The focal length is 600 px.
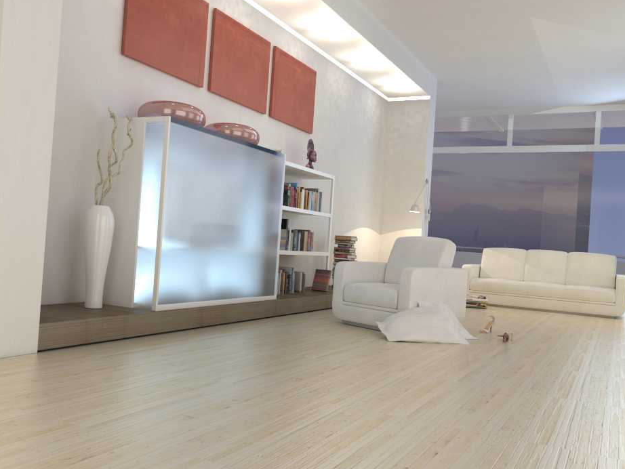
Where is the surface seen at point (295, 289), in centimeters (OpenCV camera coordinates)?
(-20, 62, 680)

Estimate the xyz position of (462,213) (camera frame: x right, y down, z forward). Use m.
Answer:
(4.19, -0.60, 16.72)

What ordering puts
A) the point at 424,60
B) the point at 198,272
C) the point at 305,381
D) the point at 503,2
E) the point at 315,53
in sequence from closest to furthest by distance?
1. the point at 305,381
2. the point at 198,272
3. the point at 503,2
4. the point at 315,53
5. the point at 424,60

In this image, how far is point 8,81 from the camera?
3.16 metres

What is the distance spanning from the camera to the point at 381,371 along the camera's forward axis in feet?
11.5

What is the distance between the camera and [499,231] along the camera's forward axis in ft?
55.7

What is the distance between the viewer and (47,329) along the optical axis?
3447 millimetres

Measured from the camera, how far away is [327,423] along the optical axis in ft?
7.84

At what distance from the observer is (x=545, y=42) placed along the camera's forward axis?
312 inches

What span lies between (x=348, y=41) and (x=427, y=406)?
5605 mm

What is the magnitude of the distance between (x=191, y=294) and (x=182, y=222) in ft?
1.86

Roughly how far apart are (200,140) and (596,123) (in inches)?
346

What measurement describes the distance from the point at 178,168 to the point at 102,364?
5.55 feet

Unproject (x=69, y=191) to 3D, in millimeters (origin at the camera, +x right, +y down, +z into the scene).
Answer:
(-1769, -313, 4397)

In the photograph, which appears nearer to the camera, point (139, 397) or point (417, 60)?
point (139, 397)

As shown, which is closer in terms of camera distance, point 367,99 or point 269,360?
point 269,360

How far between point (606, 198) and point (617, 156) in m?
0.77

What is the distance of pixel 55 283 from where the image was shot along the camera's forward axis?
170 inches

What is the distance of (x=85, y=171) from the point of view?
452 centimetres

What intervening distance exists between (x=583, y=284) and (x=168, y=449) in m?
7.81

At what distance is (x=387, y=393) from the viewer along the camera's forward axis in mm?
2960

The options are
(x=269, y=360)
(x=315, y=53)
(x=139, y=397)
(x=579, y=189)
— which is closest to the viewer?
(x=139, y=397)

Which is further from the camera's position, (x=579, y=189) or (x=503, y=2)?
(x=579, y=189)
